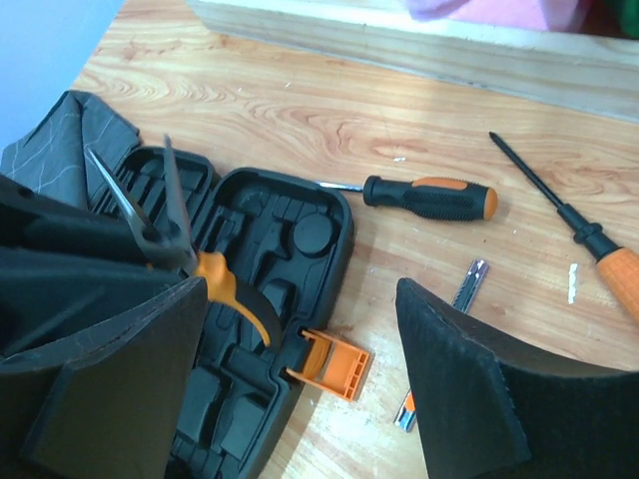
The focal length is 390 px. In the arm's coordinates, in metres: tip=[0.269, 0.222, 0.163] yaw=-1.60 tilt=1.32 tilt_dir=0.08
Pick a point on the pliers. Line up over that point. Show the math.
Pliers: pixel (159, 235)
Going straight down, the gripper lands at: (391, 345)
Gap right in the image: about -0.068 m
Gap up in the image: about 0.031 m
Image right, in the arm's axes = (cos(yaw), sin(yaw)) = (cos(-1.60), sin(-1.60)) = (-0.029, -1.000)
Image up, in the arm's axes = (-sin(yaw), cos(yaw)) = (1.000, -0.029)
Move = gap right * image right + gap up * image up = -0.068 * (-0.029, -1.000) + 0.031 * (1.000, -0.029) = (0.033, 0.067) m
Goal = tip + move = (0.269, 0.222) + (0.033, 0.067) = (0.302, 0.289) m
Length of the move = sqrt(0.033^2 + 0.067^2) = 0.075 m
Lined up before moving (within 0.02 m)? 0.075 >= 0.02, so no
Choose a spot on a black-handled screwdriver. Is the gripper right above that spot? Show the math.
Black-handled screwdriver: pixel (429, 197)
Going straight down, the gripper lands at: (391, 345)
Gap right in the image: about 0.042 m
Gap up in the image: about 0.095 m
Image right, in the arm's axes = (cos(yaw), sin(yaw)) = (cos(-1.60), sin(-1.60)) = (-0.029, -1.000)
Image up, in the arm's axes = (-sin(yaw), cos(yaw)) = (1.000, -0.029)
Move = gap right * image right + gap up * image up = 0.042 * (-0.029, -1.000) + 0.095 * (1.000, -0.029) = (0.094, -0.045) m
Goal = tip + move = (0.269, 0.222) + (0.094, -0.045) = (0.363, 0.177) m
Length of the move = sqrt(0.094^2 + (-0.045)^2) = 0.104 m
Lined up (within 0.02 m)? 0.104 >= 0.02, so no
